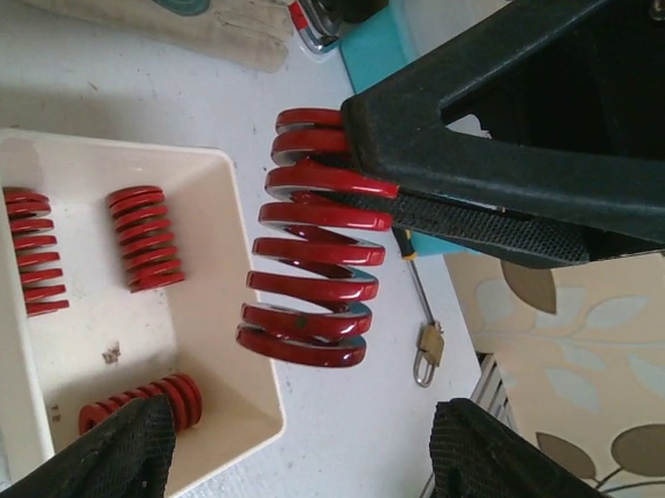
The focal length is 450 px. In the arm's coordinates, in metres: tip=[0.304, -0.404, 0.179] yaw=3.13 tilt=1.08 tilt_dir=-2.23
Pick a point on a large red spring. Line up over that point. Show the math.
Large red spring: at (311, 154)
Going straight down, the gripper lands at: (30, 422)
Error right in the picture ≈ -0.021 m (measured parallel to the ground, though from here the point appears right of the landing spot)
Error up in the picture ≈ 0.048 m
Picture right, in the arm's axes = (cos(yaw), sin(yaw)) = (cos(3.13), sin(3.13)) = (-1.000, 0.012)
Picture up, in the arm's axes = (-sin(yaw), cos(yaw)) = (-0.012, -1.000)
Move = error right × picture right + error up × picture up = -0.021 × (-1.000, 0.012) + 0.048 × (-0.012, -1.000) = (0.020, -0.048) m
Target = tip + move = (0.304, -0.404) + (0.020, -0.048) = (0.324, -0.452) m
Distance to move = √(0.020² + (-0.048)²) = 0.052 m
Lined up to begin with (within 0.02 m)? 0.052 ≥ 0.02, so no
